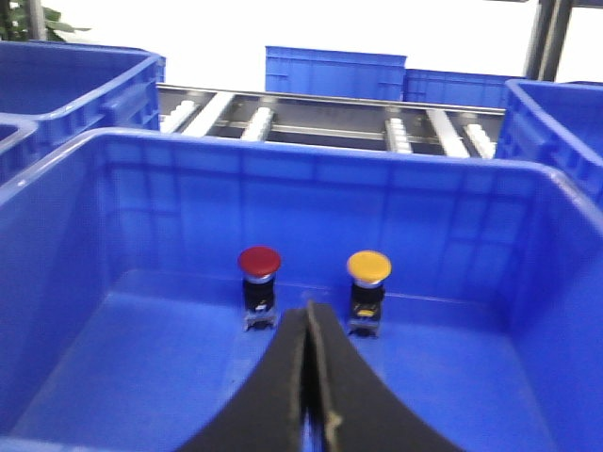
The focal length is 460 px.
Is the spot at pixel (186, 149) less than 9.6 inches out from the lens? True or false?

false

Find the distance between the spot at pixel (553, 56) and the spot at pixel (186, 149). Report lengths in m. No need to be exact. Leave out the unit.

1.74

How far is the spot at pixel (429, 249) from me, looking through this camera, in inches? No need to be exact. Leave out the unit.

18

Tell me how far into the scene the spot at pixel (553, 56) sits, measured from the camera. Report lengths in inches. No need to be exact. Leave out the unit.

68

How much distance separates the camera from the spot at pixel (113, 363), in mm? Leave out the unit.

402

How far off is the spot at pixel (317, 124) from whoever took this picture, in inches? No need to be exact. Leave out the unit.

43

